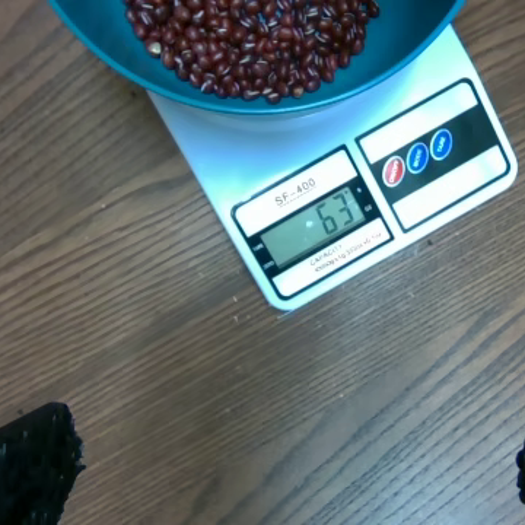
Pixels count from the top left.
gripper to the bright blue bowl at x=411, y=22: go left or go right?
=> right
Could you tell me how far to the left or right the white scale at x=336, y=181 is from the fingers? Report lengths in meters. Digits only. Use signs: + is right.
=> 0.013
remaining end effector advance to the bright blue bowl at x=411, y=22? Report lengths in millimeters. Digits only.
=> 146
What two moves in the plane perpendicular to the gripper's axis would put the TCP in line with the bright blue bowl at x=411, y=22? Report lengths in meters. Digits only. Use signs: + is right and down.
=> (0.042, -0.076)
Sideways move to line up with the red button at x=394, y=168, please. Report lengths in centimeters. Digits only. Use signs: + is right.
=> 4.3
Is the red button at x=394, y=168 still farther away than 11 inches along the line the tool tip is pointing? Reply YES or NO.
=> NO
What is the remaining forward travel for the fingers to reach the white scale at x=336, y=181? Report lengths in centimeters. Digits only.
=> 16.5
